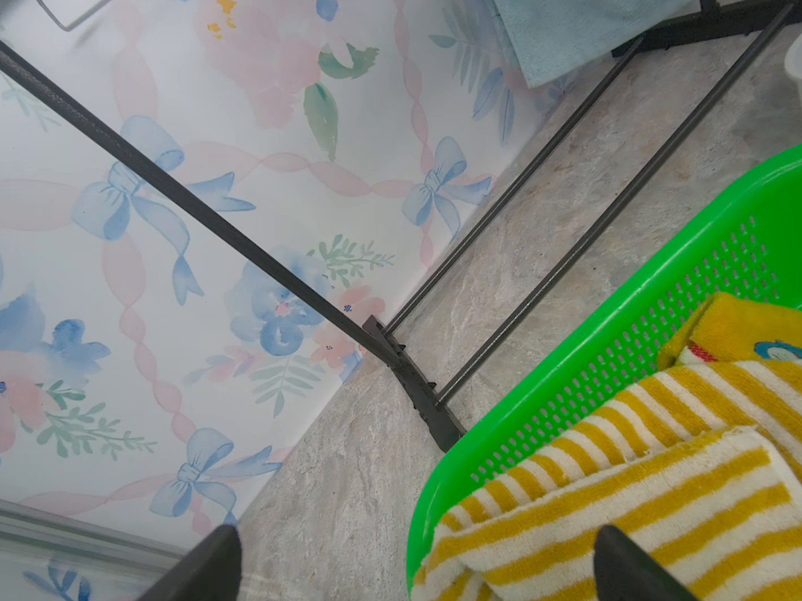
**Question:** Does the part of the yellow-and-white striped towel at pixel (709, 509) fall inside the right half of the frame?
[A] no
[B] yes
**Answer:** [B]

**Question:** Someone directly in front of the camera, looking back at it, wants to face the green plastic basket at pixel (769, 186). Should they turn right or left?
[A] left
[B] right
**Answer:** [A]

